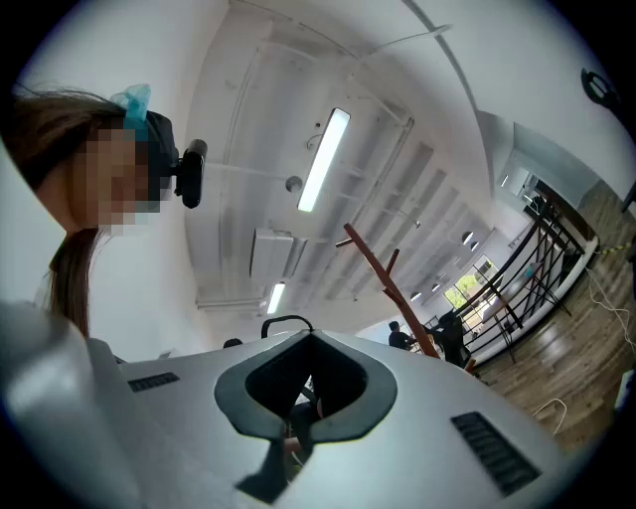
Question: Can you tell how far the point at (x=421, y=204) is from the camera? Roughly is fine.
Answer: 3.5 metres

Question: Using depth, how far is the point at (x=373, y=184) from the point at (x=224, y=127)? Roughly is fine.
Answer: 2.5 metres

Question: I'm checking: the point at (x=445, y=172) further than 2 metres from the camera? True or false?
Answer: true

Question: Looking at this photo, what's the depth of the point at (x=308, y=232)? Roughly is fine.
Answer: 2.8 metres

